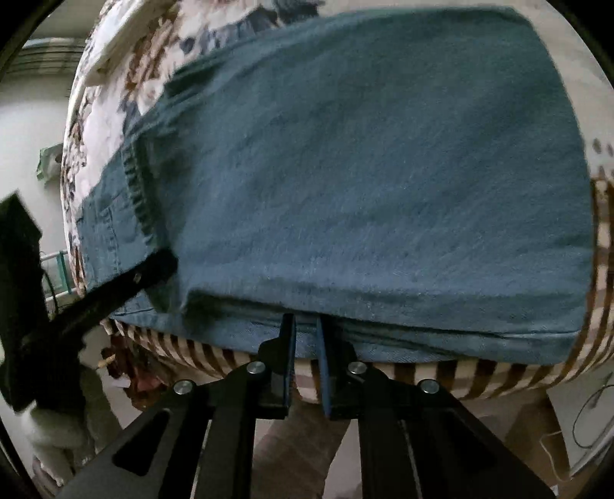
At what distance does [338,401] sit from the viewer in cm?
6.5

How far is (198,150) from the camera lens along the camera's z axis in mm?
141
